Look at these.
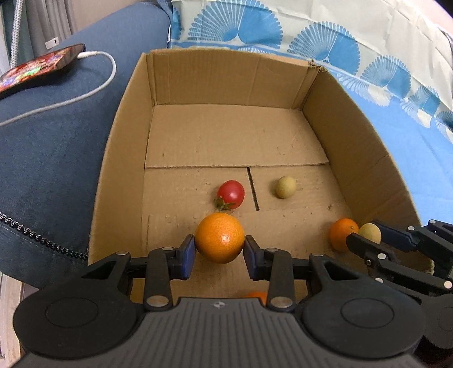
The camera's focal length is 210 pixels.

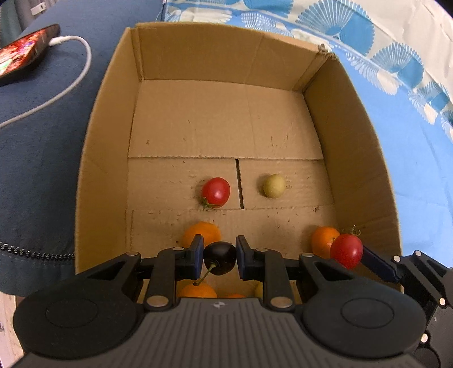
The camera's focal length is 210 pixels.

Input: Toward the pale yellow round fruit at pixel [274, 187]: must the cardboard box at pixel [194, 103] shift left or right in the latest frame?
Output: right
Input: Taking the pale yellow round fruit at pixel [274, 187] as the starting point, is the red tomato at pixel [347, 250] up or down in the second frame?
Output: down
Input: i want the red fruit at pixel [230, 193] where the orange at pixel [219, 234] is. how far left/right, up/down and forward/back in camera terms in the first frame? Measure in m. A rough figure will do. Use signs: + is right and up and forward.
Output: -0.01, -0.02, -0.10
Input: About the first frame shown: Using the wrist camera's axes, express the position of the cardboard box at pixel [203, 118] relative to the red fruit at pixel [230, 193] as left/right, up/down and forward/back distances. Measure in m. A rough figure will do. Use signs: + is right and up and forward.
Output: -0.04, 0.12, 0.09
